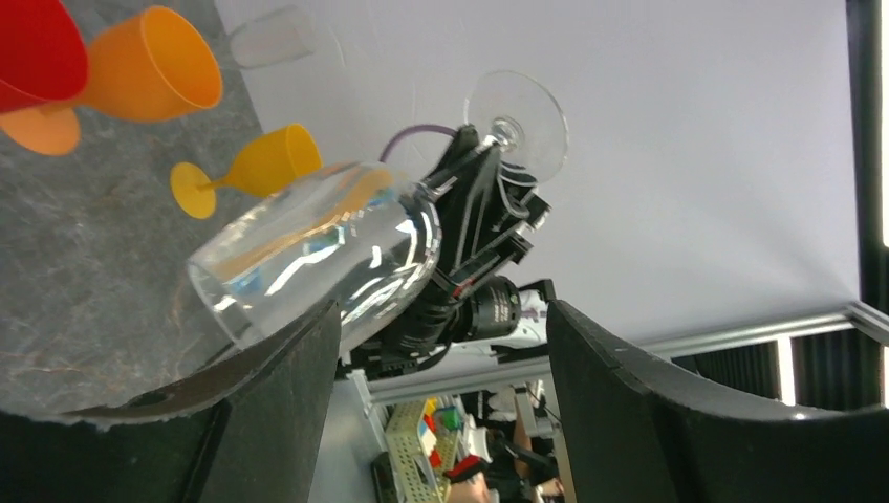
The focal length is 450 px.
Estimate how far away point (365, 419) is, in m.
0.910
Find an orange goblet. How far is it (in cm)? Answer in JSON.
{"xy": [155, 75], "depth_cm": 34.9}
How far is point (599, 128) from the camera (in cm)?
75.7
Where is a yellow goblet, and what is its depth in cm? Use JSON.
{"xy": [279, 157], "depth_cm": 52.2}
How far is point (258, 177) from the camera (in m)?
0.538
